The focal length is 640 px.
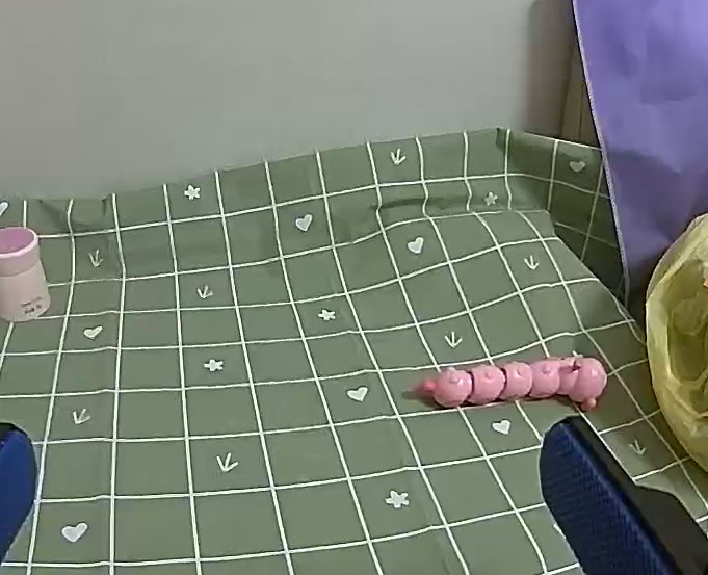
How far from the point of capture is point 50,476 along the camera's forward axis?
1.194 feet

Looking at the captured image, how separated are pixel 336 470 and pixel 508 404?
0.493 ft

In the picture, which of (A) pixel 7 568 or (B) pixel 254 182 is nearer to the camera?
(A) pixel 7 568

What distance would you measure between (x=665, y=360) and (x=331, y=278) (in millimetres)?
299

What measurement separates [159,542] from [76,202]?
1.143 feet

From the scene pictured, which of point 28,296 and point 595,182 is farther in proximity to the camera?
point 595,182

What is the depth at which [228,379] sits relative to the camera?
468 millimetres

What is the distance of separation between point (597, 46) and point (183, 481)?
528 mm

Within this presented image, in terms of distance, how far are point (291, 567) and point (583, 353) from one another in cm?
30.5

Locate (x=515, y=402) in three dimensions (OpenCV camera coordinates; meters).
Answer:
(0.125, 0.089, 0.478)

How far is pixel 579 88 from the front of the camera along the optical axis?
60.2 centimetres

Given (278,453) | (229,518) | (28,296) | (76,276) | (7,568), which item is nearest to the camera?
(7,568)

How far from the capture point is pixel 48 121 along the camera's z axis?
52.1 centimetres

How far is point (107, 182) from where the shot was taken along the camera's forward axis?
56.7cm

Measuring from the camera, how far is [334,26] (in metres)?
0.547

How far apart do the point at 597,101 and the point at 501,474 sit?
14.47 inches

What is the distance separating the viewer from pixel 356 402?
46.1cm

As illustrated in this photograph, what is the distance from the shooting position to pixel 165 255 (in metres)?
0.572

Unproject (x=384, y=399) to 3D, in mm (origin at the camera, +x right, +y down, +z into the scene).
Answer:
(23, 83, 467)

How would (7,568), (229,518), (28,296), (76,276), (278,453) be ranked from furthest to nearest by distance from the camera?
(76,276) → (28,296) → (278,453) → (229,518) → (7,568)

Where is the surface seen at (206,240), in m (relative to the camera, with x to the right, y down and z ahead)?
(-0.136, -0.043, 0.579)

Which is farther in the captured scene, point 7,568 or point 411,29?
point 411,29

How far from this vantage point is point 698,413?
0.397 m
